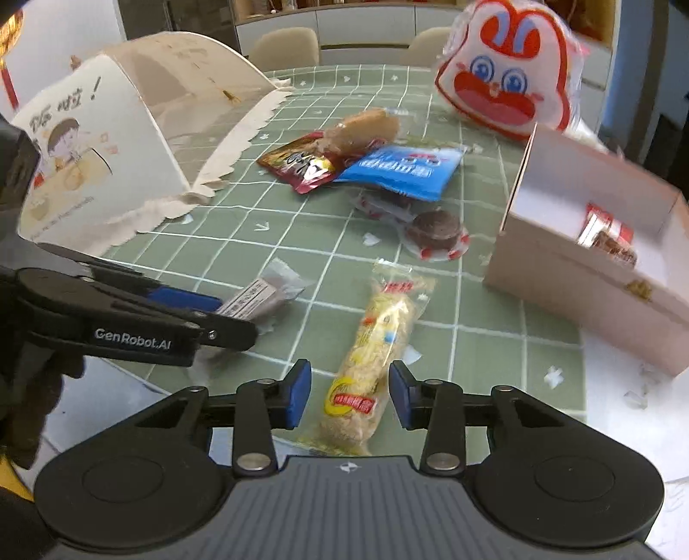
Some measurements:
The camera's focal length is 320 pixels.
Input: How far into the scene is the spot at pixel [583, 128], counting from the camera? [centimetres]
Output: Roughly 41.3 cm from the viewpoint.
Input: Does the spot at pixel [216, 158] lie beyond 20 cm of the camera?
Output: Yes
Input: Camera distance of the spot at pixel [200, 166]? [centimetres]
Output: The camera is 38.2 cm from the spot at pixel [200, 166].
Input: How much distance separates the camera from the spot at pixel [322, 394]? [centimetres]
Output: Looks like 18.7 cm.
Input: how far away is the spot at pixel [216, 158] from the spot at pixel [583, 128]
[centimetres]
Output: Roughly 61.8 cm.
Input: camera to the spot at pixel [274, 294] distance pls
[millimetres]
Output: About 215 mm.
